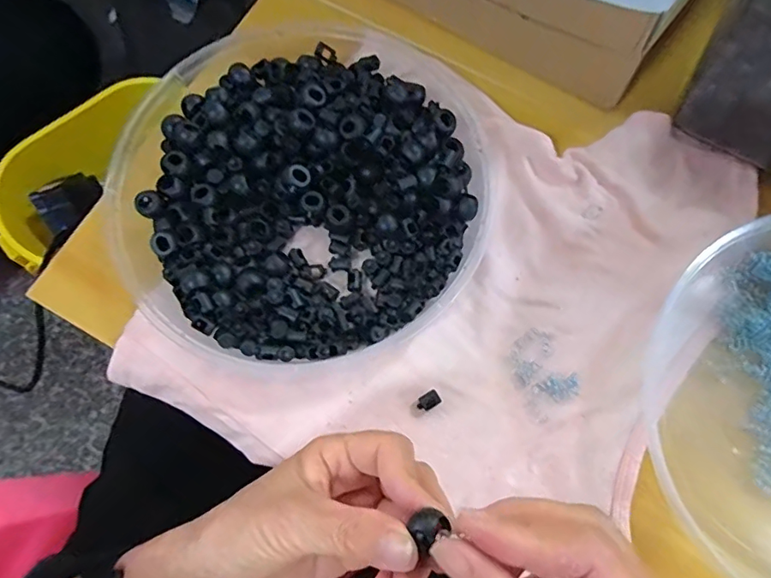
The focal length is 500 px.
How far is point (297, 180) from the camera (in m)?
0.309
